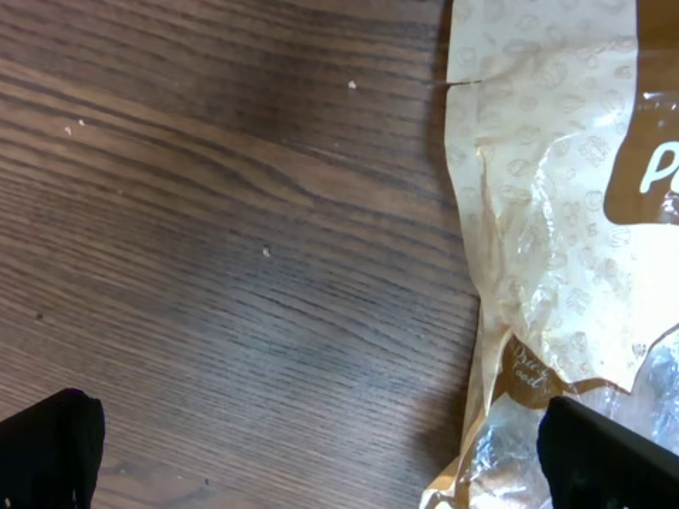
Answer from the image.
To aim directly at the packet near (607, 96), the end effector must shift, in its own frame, up.
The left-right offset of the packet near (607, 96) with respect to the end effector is 7.2 centimeters to the right.
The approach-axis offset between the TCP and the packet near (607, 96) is 4.6 centimeters.
